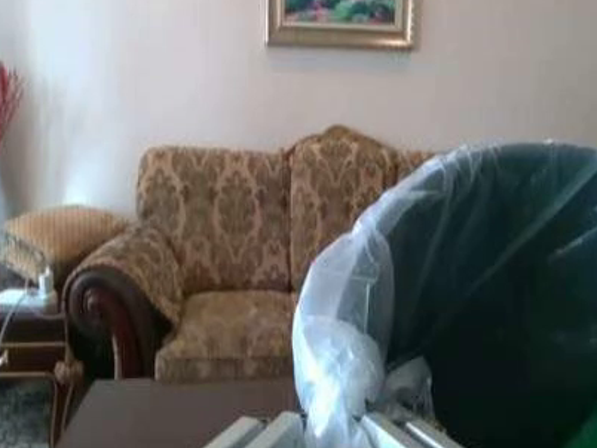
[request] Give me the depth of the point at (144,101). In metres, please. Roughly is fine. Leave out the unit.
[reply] 2.57
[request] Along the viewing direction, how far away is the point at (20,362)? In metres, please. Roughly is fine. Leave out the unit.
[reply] 1.83
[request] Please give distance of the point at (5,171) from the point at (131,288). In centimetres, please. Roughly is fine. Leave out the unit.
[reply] 129
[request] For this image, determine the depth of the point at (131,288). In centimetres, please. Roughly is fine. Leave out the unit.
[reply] 176
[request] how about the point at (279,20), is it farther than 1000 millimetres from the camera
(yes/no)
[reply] Yes
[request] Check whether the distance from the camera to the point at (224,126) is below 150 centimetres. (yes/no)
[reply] No
